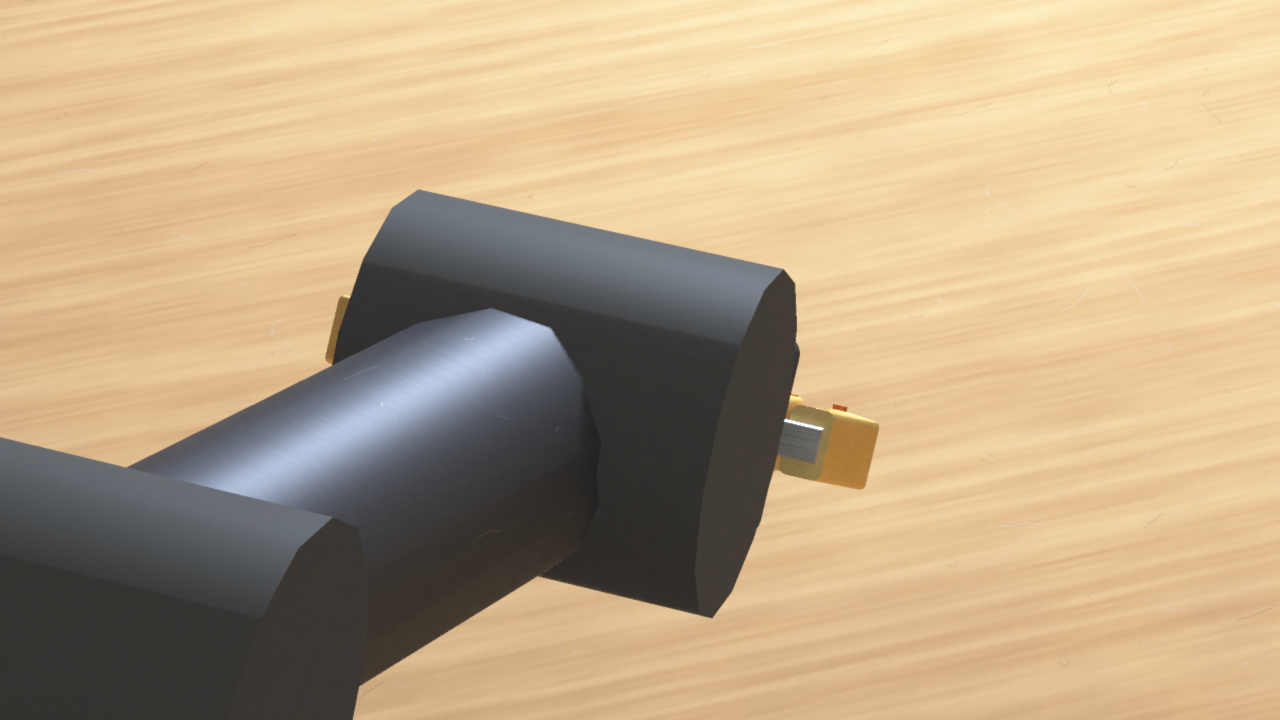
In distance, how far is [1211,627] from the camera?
1322mm

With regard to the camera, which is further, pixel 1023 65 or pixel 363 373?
pixel 1023 65

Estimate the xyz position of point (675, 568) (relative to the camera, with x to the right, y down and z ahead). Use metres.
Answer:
(0.008, 0.047, 0.818)

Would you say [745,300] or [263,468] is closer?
[263,468]

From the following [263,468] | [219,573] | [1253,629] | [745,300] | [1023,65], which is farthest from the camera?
[1023,65]

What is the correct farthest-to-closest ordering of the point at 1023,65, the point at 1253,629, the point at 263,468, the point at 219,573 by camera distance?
the point at 1023,65
the point at 1253,629
the point at 263,468
the point at 219,573

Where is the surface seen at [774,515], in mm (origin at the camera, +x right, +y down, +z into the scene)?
(51, 59, 1362)

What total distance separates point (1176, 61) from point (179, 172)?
0.434 meters

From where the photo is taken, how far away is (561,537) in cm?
80.8

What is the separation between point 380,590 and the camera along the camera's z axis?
746 millimetres

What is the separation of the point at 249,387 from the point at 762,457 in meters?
0.573

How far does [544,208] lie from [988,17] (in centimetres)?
23.4

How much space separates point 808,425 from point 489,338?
0.211 meters

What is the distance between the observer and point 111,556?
684 millimetres

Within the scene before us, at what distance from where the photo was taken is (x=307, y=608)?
27.55 inches

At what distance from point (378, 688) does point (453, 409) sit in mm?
529

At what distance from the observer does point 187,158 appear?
1512 mm

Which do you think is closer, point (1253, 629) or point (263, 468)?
point (263, 468)

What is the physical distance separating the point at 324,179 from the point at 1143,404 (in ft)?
1.164

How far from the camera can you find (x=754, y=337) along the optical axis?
32.45 inches

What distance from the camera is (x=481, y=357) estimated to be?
0.799m

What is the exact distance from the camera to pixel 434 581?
763mm

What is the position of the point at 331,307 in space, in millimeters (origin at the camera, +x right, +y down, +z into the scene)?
(-124, -21, 1445)
